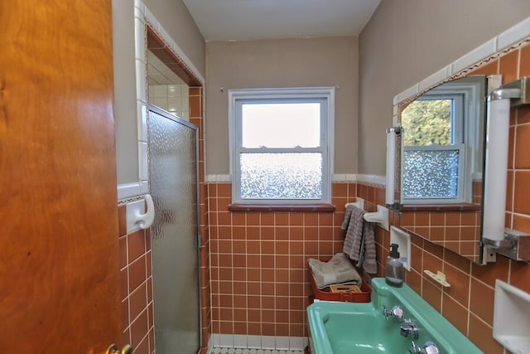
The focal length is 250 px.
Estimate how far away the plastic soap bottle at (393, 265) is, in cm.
117.1
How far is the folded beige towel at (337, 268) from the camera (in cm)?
163.0
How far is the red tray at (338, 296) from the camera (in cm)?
146.7
